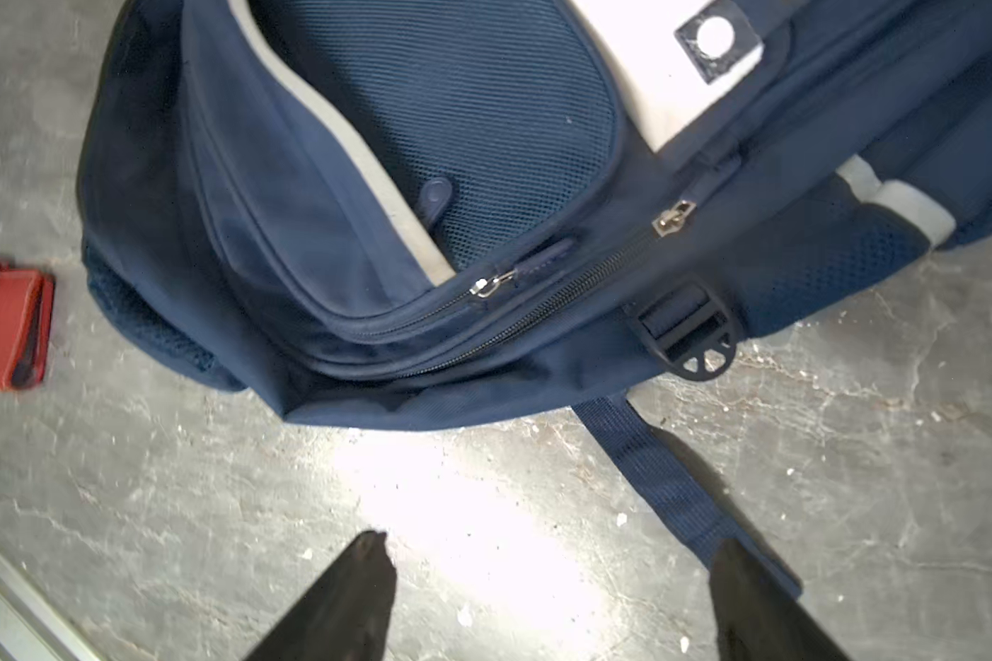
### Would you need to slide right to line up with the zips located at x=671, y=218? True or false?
true

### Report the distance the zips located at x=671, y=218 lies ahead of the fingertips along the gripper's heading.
Roughly 116 mm ahead of the tips.

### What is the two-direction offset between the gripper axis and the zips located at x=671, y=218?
The gripper should go 50 mm to the right and 25 mm up.

